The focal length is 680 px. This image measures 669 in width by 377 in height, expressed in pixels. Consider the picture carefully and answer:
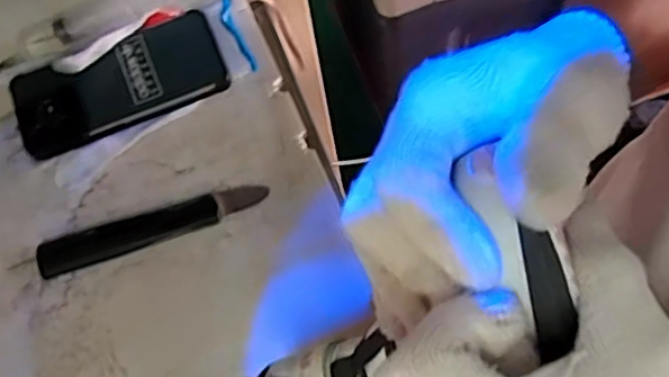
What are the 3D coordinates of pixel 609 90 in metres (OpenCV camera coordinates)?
(0.104, -0.037, 0.257)

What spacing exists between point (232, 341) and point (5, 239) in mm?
191

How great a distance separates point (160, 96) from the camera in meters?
0.54

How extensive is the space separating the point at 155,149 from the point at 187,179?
1.56 inches

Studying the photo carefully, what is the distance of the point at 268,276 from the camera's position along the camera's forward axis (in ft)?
1.59

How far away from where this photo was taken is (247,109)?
0.55 metres

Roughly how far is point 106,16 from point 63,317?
0.24m

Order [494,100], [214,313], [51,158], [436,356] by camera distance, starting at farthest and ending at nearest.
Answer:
[51,158] → [214,313] → [494,100] → [436,356]

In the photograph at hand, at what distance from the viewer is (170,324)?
0.48 meters

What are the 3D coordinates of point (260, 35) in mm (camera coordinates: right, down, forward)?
(-63, -130, 586)

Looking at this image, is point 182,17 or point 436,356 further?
point 182,17

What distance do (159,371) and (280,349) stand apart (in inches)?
3.28

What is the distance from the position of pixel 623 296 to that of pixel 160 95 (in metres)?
0.40

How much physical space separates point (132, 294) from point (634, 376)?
1.168 ft

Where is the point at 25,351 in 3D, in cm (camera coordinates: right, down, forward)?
(-21.4, 11.3, 47.4)

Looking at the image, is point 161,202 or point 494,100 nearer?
point 494,100

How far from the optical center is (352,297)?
1.544 ft

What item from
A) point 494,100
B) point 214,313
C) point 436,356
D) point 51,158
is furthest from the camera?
point 51,158

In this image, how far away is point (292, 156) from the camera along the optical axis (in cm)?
52.3

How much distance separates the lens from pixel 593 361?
0.23m

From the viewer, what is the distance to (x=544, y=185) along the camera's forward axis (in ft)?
0.72

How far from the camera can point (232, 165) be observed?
52.6 cm

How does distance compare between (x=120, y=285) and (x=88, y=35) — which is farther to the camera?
(x=88, y=35)
